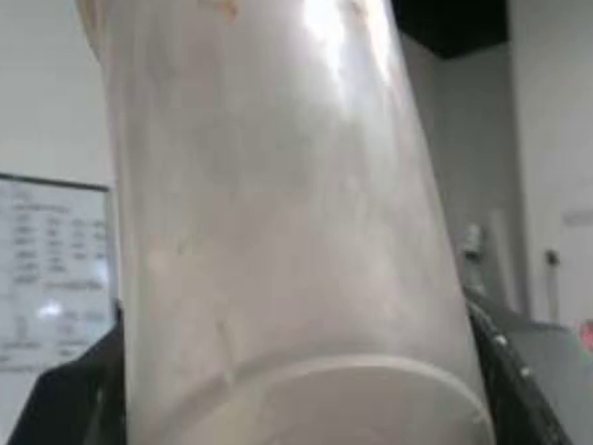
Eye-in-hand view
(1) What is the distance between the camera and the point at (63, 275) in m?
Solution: Maybe 2.71 metres.
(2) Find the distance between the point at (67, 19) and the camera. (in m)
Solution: Looks like 2.92 metres.
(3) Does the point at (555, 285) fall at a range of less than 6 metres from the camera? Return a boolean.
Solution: True
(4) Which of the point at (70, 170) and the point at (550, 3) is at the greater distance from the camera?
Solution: Farther: the point at (550, 3)
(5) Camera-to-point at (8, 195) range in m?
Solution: Around 2.53 metres.
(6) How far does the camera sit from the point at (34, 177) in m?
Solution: Estimated at 2.65 metres.
